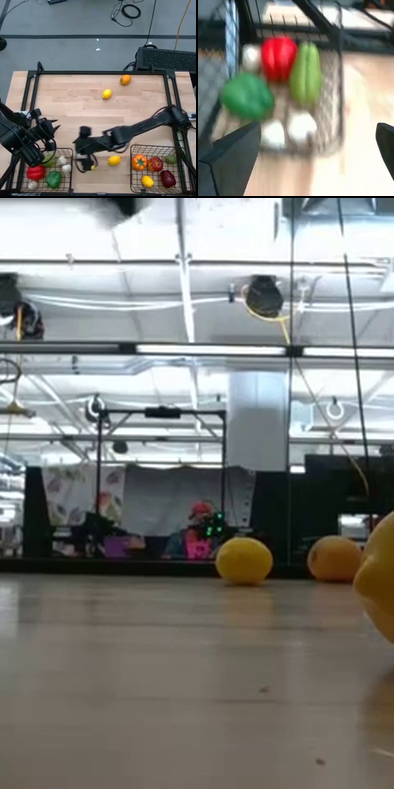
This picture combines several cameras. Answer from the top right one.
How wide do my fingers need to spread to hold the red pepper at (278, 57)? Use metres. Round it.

0.06 m

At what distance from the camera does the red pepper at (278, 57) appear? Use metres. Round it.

I'd say 0.31 m.

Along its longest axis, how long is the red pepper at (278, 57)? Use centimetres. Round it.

close to 9 cm

